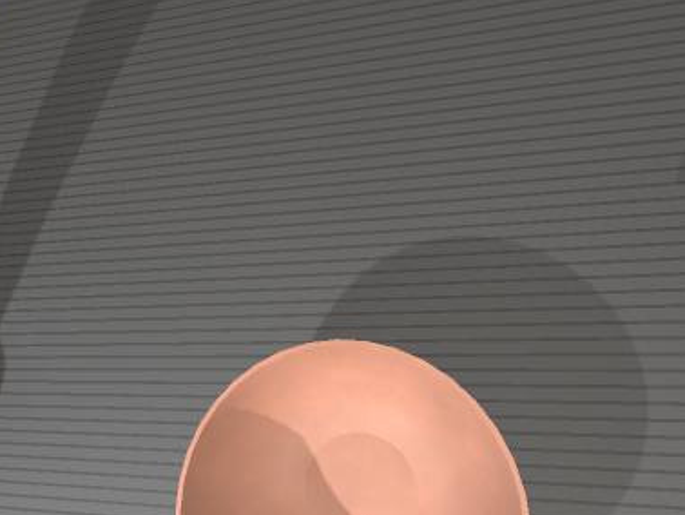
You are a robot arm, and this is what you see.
**Question:** Which object, pixel (82, 394) or the bowl seen at (345, 468), has more distance to the camera?
**Answer:** I'd go with pixel (82, 394).

**Question:** What is the depth value of pixel (357, 127)? A rough figure will do.
**Answer:** Around 37 centimeters.

**Question:** Pixel (511, 251) closer than 20 centimeters to the lens?
**Answer:** No.

**Question:** does the camera sit more than 20 centimeters from pixel (287, 425)
**Answer:** Yes.

